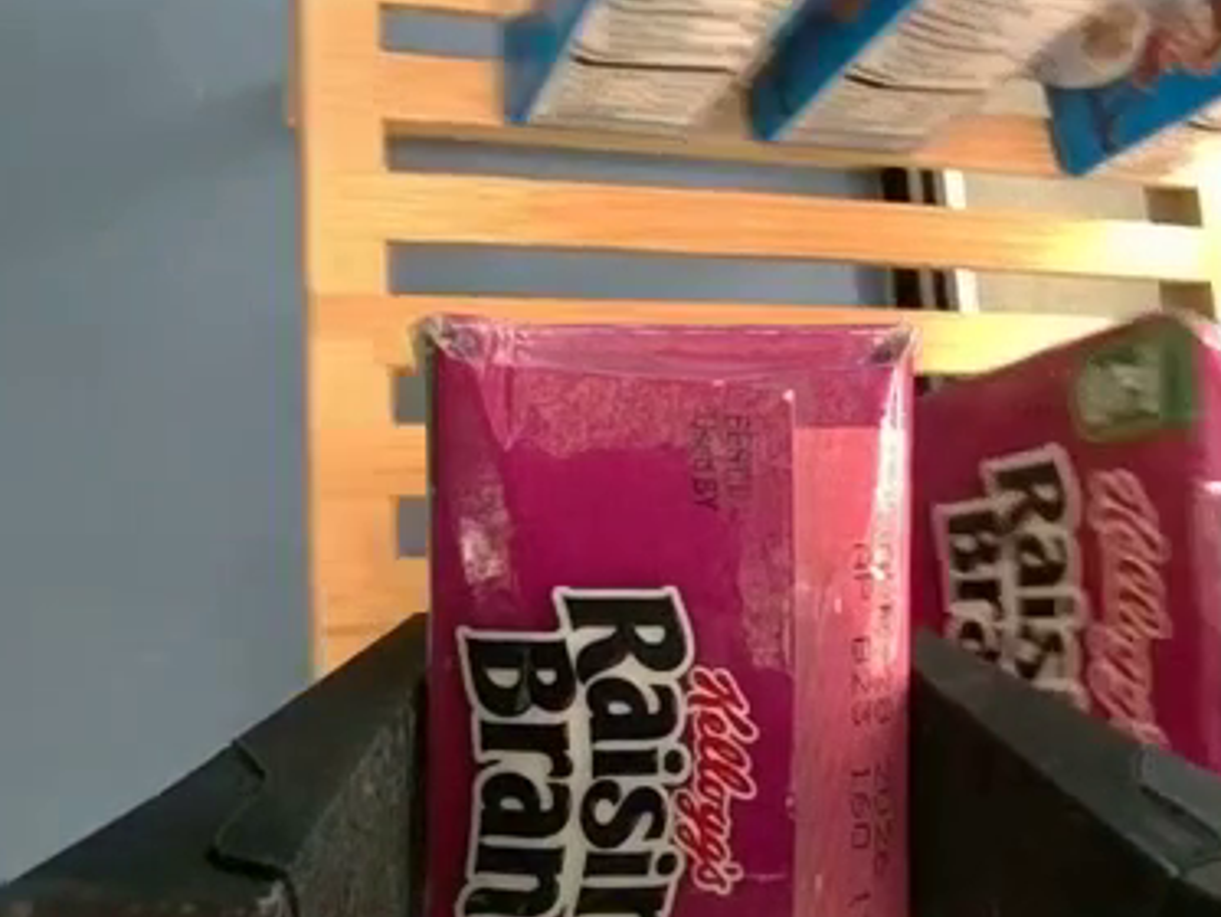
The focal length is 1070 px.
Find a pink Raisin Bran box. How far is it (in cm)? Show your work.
Location: (666, 460)
Endpoints: (430, 700), (905, 700)
Size in pixels = 905 - 430 = 475 px
True size ≈ 3.8 cm
Depth = focal length · true size / size in pixels = 1070 · 3.8 / 475 = 8.6 cm
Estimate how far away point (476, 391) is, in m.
0.08
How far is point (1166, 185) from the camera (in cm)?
28.8
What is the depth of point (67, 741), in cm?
34.8
